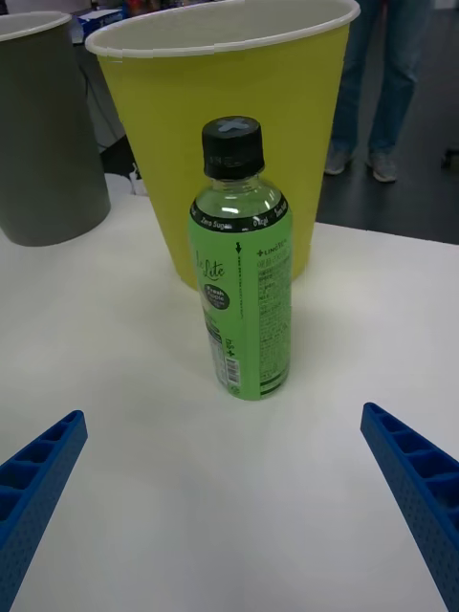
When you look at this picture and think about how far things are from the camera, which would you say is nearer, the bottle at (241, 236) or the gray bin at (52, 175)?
Between the gray bin at (52, 175) and the bottle at (241, 236), the nearer to the camera turns out to be the bottle.
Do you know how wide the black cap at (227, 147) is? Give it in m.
Width-wise, the black cap at (227, 147) comes in at 0.03 m.
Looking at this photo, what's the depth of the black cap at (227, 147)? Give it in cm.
From the viewpoint of this photo, the black cap at (227, 147) is 18 cm away.
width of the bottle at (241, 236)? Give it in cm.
In reality, the bottle at (241, 236) is 6 cm wide.
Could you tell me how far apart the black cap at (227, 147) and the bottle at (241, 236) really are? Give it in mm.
Measured point to point, the black cap at (227, 147) and the bottle at (241, 236) are 44 mm apart.
